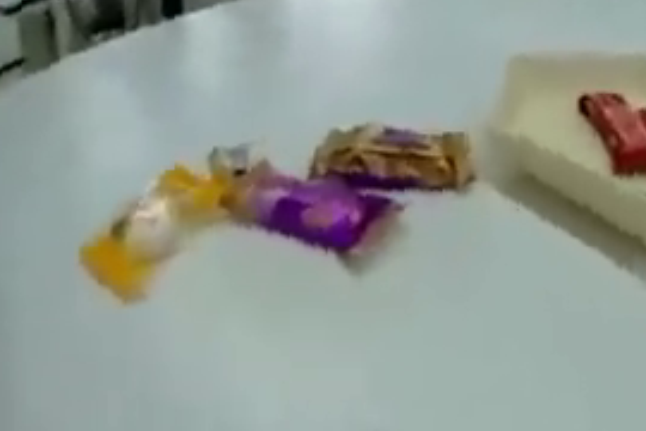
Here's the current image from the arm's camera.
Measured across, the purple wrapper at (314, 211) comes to 3.0 cm.
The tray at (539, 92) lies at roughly 31.7 cm from the camera.
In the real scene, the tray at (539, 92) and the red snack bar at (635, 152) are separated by 9.1 cm, point to point.
